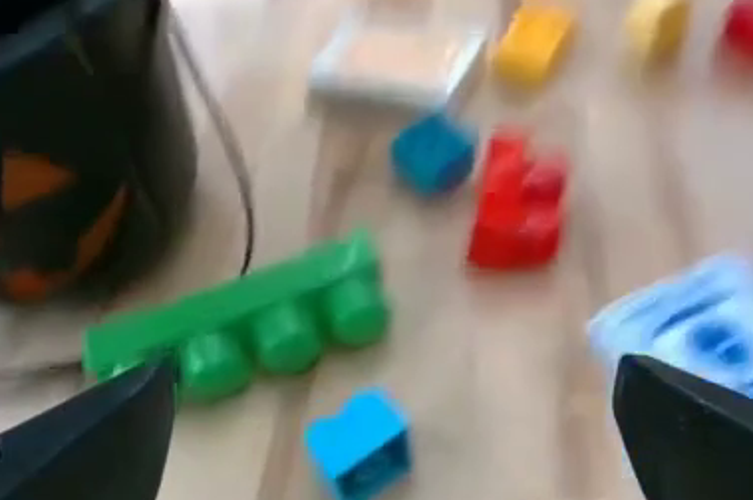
For pointing straight at the yellow brick at (537, 36), is the needed shift up or down in the camera frame?
up
How far in front of the tool tip does the yellow brick at (537, 36) sit along the gripper's pointing direction, ignoring sideways offset?
12.0 inches
Is the card at (714, 320) on the left or right of the gripper as seen in the photo?
right
Do you know how far the fingertips are from the blue brick at (356, 441)?
4.6 inches
How far must the jaws travel forward to reach the level of the card at (714, 320)?
4.9 inches
